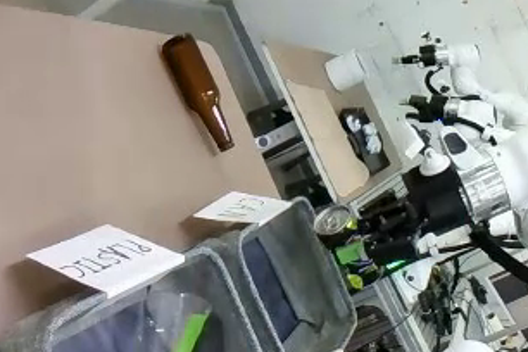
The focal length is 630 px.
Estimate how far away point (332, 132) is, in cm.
219.1
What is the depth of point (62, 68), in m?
0.696
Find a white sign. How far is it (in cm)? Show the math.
Position in the image: (237, 207)
Opposite edges: (208, 205), (282, 210)
Span in pixels = √((282 − 208)² + (210 − 205)²) = 74 px
True span ≈ 10.1 cm
Depth = focal length × true span ÷ span in pixels = 630 × 10.1 ÷ 74 = 86.0 cm
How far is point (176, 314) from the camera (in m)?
0.670
